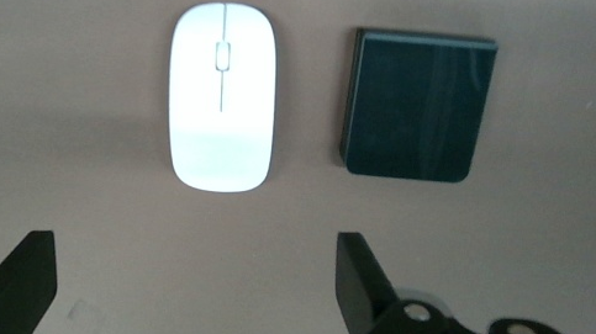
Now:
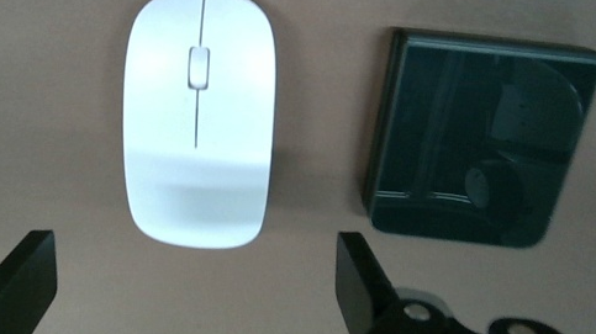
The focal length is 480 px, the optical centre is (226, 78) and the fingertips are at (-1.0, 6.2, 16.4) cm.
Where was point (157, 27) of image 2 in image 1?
[193, 29]
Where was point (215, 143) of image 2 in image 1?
[235, 109]
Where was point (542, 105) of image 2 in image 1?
[459, 79]
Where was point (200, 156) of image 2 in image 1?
[224, 118]
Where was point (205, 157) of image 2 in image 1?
[227, 119]
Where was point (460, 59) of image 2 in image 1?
[401, 48]
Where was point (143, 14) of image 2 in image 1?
[183, 20]
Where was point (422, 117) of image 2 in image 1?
[377, 91]
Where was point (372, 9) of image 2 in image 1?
[341, 14]
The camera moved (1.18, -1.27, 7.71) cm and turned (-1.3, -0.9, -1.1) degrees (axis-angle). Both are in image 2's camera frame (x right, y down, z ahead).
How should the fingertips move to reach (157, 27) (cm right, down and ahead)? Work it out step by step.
Same point in image 1: (193, 29)
Lens distortion: small
Corrected for the turn = (193, 29) rotated by (1.3, 0.9, 1.1) degrees = (202, 17)
Shift in x = 202 − 157 = 45 px
Pixels from centre = 202 − 226 = -24 px
Depth = (focal length × move right − pixels from centre × move ahead) ÷ shift = (480 × 1.18 − (-24) × 7.71) ÷ 45 = (566.4 − (-185.04)) ÷ 45 = 751.44 ÷ 45 = 16.7 cm
Right of the camera = (x − centre x) × depth ÷ focal length = (157 − 226) × 16.7 ÷ 480 = -2.4 cm
Down from the camera = (y − centre y) × depth ÷ focal length = (27 − 78) × 16.7 ÷ 480 = -1.8 cm
From the fingertips = (right, down, depth) − fingertips = (-2.4, -1.8, 16.7) − (-1.0, 6.2, 16.4) = (-1.4, -8.0, 0.3) cm
Between the fingers? no
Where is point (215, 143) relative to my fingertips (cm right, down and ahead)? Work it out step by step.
Same point in image 1: (235, 109)
Lens distortion: small
Corrected for the turn = (235, 109) rotated by (1.3, 0.9, 1.1) degrees = (242, 98)
Shift in y = 98 − 143 = -45 px
Pixels from centre = 98 − 78 = 20 px
Depth = (focal length × move down − pixels from centre × move ahead) ÷ shift = (480 × (-1.27) − 20 × 7.71) ÷ (-45) = (-609.6 − 154.2) ÷ (-45) = -763.8 ÷ (-45) = 17.0 cm
Right of the camera = (x − centre x) × depth ÷ focal length = (215 − 226) × 17.0 ÷ 480 = -0.4 cm
Down from the camera = (y − centre y) × depth ÷ focal length = (143 − 78) × 17.0 ÷ 480 = 2.3 cm
From the fingertips = (right, down, depth) − fingertips = (-0.4, 2.3, 17.0) − (-1.0, 6.2, 16.4) = (0.6, -3.9, 0.6) cm
Between the fingers? no
